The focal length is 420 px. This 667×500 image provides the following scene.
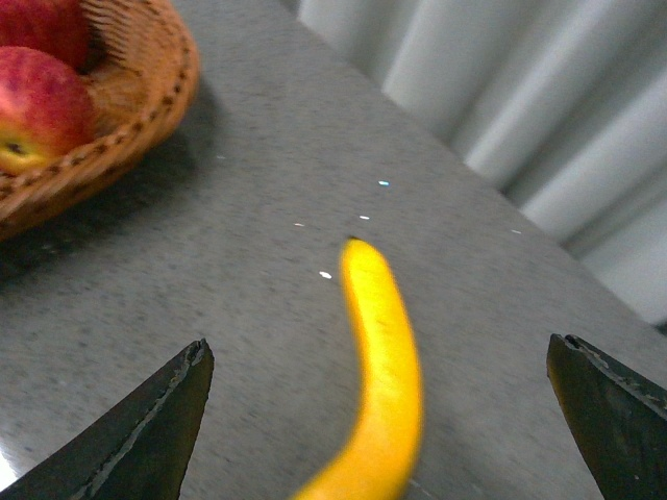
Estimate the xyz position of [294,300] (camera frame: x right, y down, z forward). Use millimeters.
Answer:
(-27, 31, 283)

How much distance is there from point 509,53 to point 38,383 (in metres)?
0.438

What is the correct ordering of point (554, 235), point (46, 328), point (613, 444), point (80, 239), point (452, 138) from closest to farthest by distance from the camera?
point (613, 444)
point (46, 328)
point (80, 239)
point (554, 235)
point (452, 138)

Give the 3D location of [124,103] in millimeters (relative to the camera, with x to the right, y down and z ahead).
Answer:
(-159, -115, 312)

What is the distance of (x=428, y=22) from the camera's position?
374 mm

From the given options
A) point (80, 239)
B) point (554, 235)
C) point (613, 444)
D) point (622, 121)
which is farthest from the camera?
point (554, 235)

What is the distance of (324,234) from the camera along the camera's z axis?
32.0cm

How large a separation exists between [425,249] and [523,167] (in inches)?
5.97

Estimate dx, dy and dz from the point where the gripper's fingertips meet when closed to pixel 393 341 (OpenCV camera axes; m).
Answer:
(0.027, 0.028, 0.144)

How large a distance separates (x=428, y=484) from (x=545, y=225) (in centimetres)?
27.3

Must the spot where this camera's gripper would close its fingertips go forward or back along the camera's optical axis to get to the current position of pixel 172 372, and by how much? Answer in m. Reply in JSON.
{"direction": "back", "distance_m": 0.017}

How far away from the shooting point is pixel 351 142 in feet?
1.276

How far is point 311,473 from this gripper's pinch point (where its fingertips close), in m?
0.161

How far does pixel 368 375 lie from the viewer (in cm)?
23.4

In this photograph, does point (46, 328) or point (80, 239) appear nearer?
point (46, 328)

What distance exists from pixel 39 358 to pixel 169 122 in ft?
0.498

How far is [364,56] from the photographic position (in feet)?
1.586

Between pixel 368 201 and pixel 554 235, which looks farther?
pixel 554 235

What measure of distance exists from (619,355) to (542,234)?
0.121m

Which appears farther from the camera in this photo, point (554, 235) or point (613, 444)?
point (554, 235)

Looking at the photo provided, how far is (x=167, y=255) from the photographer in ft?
0.906

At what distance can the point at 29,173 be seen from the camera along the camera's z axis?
0.653 ft

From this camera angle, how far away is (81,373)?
22.5 cm

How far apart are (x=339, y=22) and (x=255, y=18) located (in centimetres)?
9.3

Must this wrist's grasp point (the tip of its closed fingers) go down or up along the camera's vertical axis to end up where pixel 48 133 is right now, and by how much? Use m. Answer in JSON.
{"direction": "up", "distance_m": 0.088}

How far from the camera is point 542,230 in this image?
39.4 cm

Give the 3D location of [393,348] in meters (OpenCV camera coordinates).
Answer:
(0.034, 0.054, 0.242)
